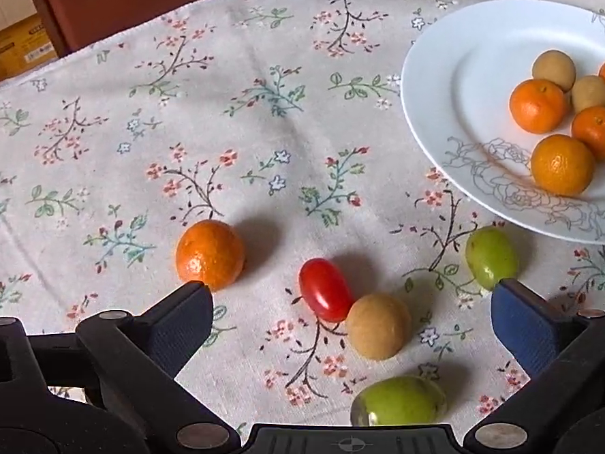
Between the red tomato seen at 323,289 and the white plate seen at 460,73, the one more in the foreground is the red tomato.
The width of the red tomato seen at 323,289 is 2.0 centimeters.
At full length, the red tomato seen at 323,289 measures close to 3.1 centimeters.
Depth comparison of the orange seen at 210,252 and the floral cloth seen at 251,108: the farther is the floral cloth.
